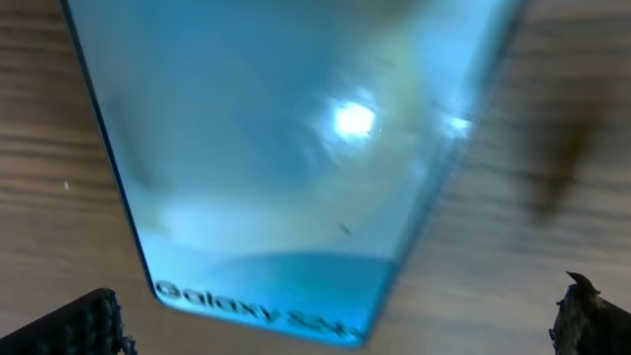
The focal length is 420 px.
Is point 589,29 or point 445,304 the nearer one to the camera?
point 589,29

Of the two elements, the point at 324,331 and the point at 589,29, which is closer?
the point at 589,29

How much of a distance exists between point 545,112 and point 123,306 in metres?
0.177

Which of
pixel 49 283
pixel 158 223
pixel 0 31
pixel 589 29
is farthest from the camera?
pixel 49 283

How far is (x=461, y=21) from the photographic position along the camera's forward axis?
0.204 ft

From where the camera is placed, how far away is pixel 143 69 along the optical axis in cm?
8.0

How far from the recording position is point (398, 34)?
2.59 inches

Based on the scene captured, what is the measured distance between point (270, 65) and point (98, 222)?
9.6 cm

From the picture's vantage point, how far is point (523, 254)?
0.114 m

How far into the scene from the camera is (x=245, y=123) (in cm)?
8.4

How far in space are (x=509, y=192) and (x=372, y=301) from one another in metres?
0.050

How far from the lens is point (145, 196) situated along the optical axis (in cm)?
10.8

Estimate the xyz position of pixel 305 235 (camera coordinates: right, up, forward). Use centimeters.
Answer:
(-0.3, -1.5, 10.7)

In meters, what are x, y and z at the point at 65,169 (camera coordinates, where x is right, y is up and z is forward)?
(-0.072, 0.002, 0.122)

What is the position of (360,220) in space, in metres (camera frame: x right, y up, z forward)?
(0.011, -0.010, 0.098)

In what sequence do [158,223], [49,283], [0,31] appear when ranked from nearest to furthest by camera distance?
1. [0,31]
2. [158,223]
3. [49,283]

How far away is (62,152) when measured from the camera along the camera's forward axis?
0.117 m

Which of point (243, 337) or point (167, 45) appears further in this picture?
point (243, 337)

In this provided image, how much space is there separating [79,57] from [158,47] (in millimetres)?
24

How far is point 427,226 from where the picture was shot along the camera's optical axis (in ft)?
0.368

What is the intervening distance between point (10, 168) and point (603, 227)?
16.4 cm

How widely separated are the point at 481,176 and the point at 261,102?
54 mm

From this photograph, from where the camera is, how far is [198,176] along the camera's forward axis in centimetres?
9.8
